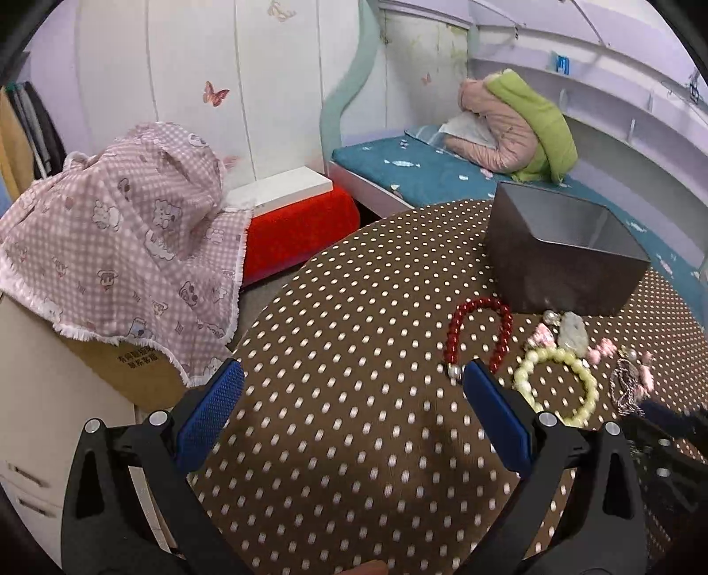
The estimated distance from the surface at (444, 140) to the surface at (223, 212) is 46 inches.
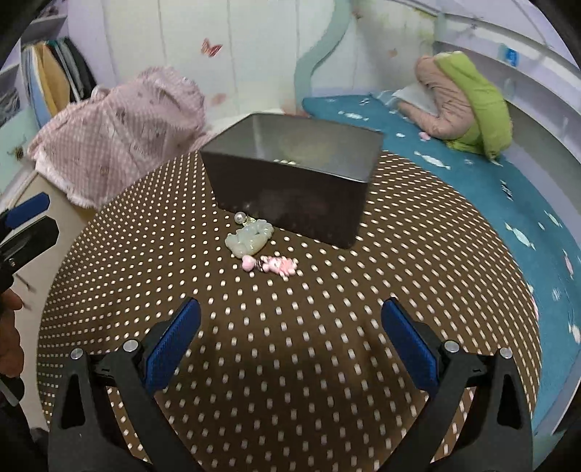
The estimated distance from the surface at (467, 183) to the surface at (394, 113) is 28 inches.
